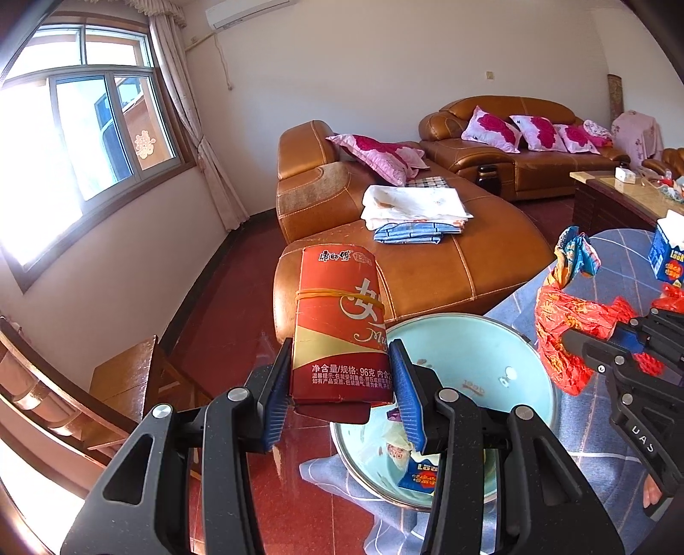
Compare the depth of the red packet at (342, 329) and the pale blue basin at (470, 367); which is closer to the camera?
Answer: The red packet
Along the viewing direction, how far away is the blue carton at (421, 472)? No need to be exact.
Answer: Approx. 26 cm
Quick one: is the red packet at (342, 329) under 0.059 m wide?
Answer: Yes
